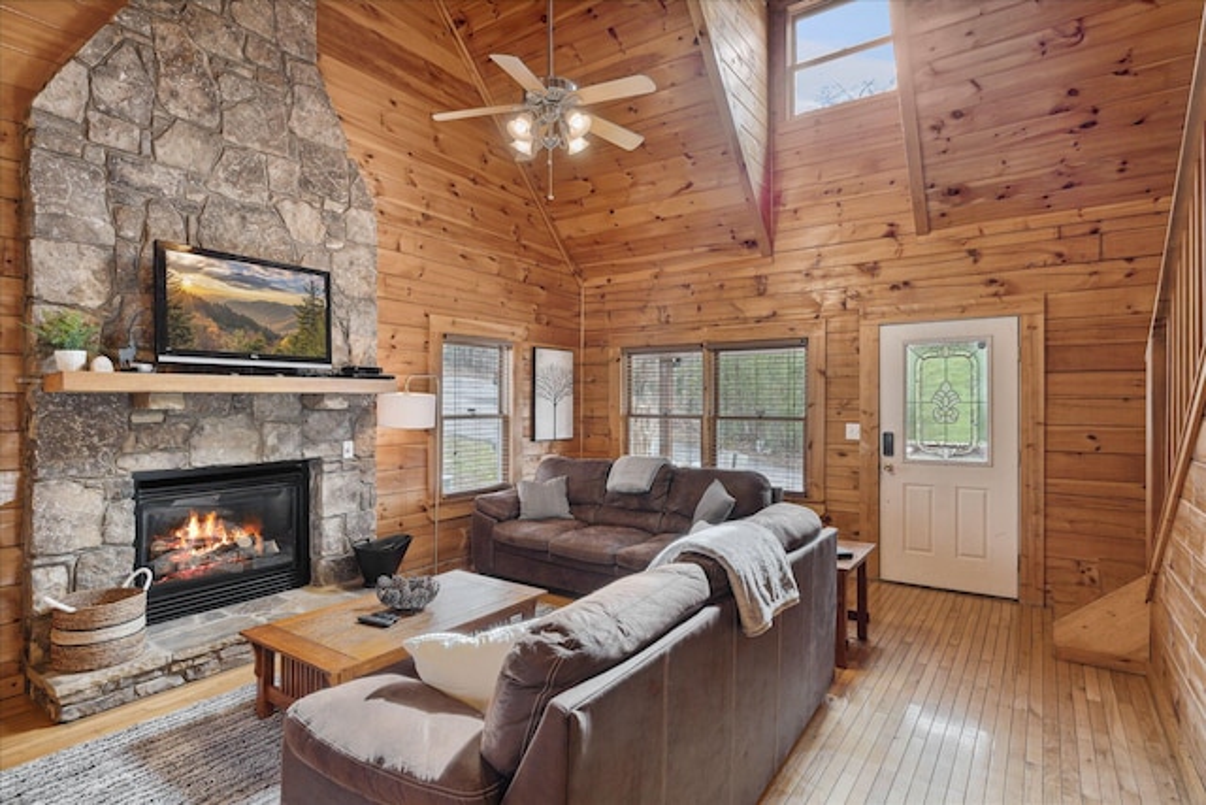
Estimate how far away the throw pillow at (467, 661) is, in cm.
174.7
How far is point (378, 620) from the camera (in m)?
2.773
